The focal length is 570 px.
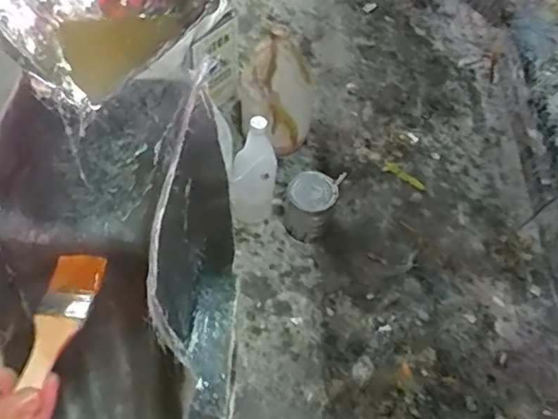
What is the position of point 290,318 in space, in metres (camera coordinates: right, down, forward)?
(0.021, 0.202, 1.045)

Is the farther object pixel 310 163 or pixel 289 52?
pixel 310 163

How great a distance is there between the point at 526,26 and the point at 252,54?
0.80 meters

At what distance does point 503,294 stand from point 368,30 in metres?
0.84

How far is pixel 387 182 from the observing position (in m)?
1.25

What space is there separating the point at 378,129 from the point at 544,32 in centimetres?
94.6

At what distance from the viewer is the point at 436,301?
1065 mm

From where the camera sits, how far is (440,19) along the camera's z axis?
160.8cm

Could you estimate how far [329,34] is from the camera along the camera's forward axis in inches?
61.13

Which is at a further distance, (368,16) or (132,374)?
(368,16)

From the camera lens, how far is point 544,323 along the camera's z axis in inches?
41.24

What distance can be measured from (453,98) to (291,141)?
1.496 ft

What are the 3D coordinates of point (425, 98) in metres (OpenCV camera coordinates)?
(0.361, -0.273, 1.402)

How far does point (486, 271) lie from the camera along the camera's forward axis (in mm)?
1111

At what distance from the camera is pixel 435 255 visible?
3.692ft

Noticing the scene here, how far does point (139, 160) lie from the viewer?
0.44 metres

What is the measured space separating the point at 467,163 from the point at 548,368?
0.48 meters

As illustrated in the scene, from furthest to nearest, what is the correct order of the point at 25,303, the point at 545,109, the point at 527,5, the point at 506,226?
the point at 506,226 → the point at 25,303 → the point at 527,5 → the point at 545,109

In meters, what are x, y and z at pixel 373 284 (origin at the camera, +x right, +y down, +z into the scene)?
(0.181, 0.143, 1.090)

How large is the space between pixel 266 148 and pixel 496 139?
60.3 cm

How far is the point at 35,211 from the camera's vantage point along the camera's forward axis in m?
0.42

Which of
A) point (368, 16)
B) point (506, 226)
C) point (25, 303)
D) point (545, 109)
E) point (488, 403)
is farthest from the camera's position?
point (368, 16)

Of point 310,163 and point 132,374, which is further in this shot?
point 310,163
